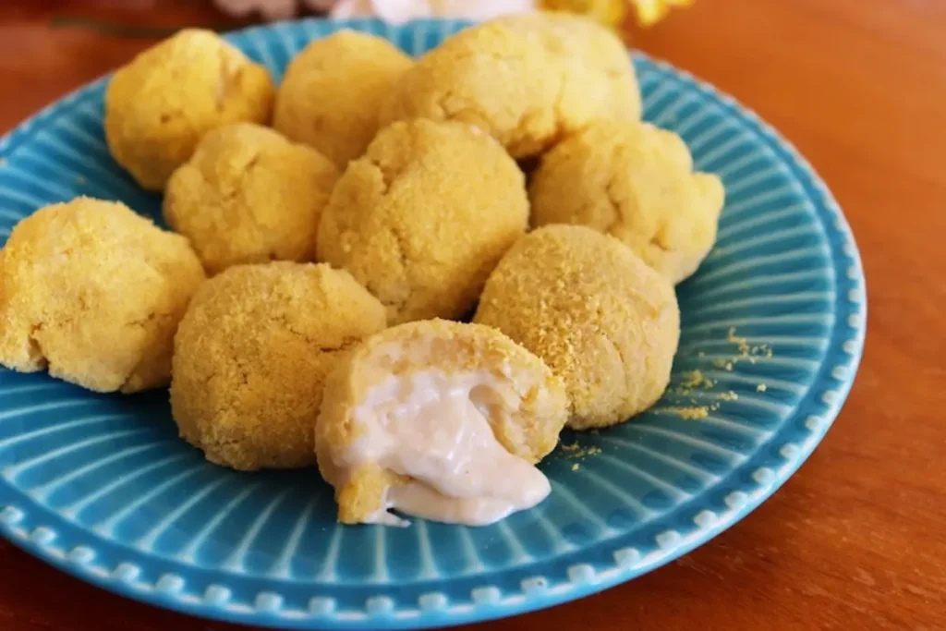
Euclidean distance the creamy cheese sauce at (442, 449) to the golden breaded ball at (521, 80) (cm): 10
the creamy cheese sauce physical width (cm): 3
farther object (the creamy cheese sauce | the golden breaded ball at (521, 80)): golden breaded ball
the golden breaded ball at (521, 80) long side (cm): 6
